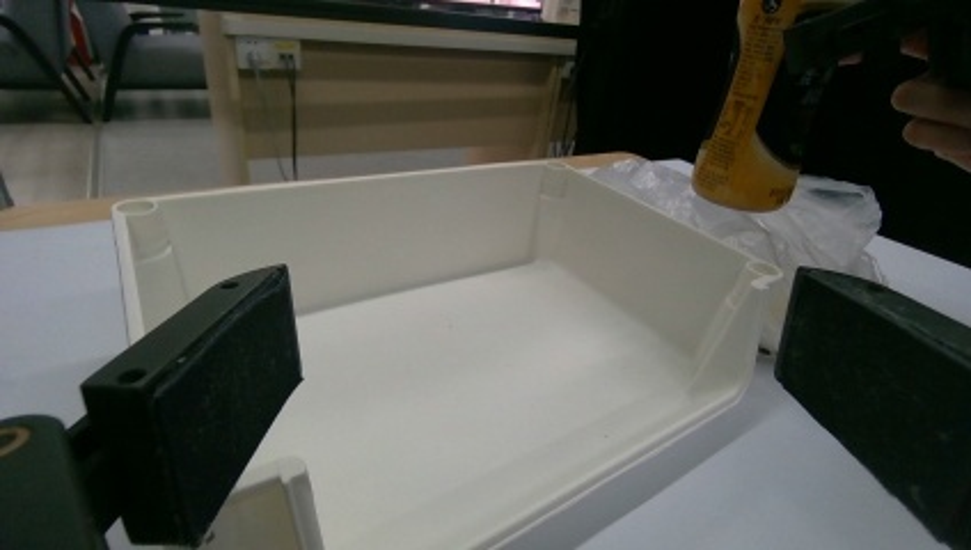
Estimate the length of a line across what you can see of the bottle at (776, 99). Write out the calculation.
Physical span ≈ 4.7 cm
Opposite edges: (728, 86), (814, 110)
Span in pixels = sqrt((814 - 728)^2 + (110 - 86)^2) = 89 px
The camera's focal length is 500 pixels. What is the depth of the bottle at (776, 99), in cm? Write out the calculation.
Distance = focal length * physical span / span in pixels = 500 * 4.7 / 89 = 26.4 cm
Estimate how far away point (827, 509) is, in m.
0.236
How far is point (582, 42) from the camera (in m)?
1.659
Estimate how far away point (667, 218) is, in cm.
31.8
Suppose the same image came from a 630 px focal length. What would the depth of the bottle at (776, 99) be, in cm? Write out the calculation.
Distance = focal length * physical span / span in pixels = 630 * 4.7 / 89 = 33.3 cm
